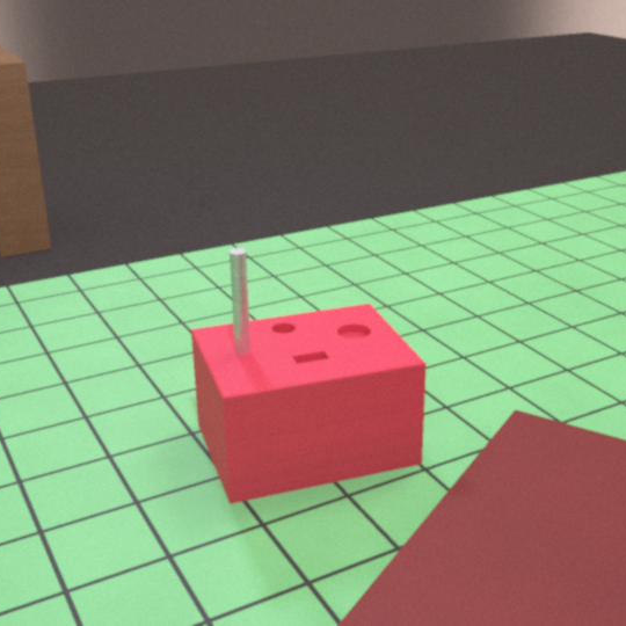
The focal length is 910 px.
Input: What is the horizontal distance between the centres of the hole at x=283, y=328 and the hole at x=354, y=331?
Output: 31 millimetres
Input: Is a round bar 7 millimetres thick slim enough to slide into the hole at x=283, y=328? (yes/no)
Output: yes
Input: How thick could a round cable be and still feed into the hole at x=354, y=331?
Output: 15 millimetres
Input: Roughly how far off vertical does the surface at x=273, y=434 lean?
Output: 0°
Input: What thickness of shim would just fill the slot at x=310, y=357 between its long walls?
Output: 7 millimetres
